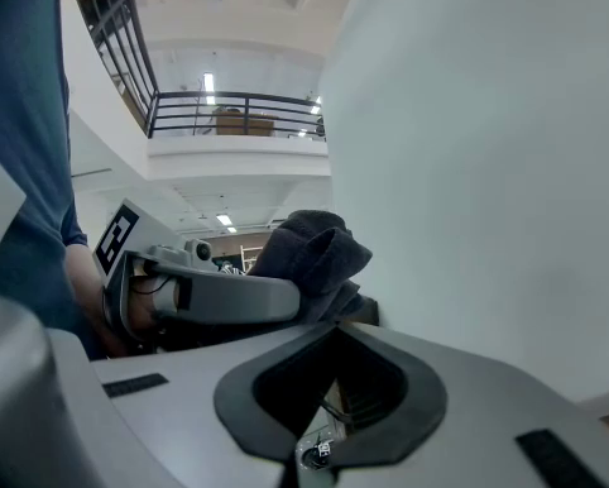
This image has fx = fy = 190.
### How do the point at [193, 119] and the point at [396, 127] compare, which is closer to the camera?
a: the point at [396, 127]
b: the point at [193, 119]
a

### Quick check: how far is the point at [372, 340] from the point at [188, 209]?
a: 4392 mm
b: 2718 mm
a

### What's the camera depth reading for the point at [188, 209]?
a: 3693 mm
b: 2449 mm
a

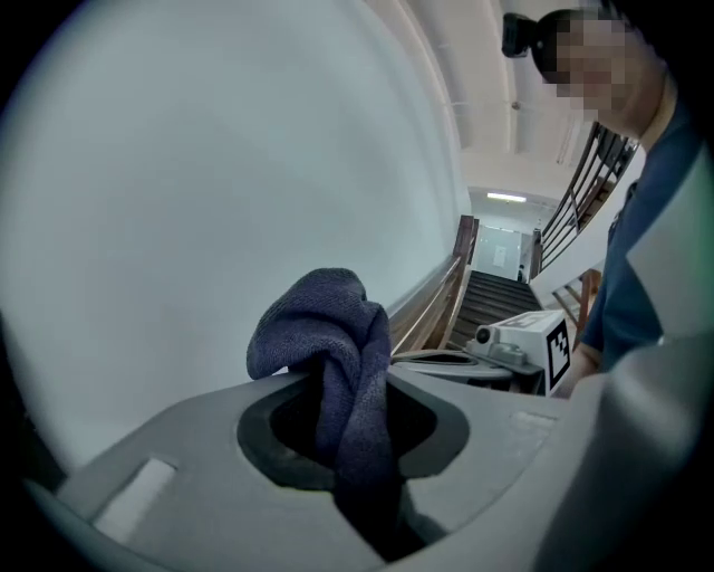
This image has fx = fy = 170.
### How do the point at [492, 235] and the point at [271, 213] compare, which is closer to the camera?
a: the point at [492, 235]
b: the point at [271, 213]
b

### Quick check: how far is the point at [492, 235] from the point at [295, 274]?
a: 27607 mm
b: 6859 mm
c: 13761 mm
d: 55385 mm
b

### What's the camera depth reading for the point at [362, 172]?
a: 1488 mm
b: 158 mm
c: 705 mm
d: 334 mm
d

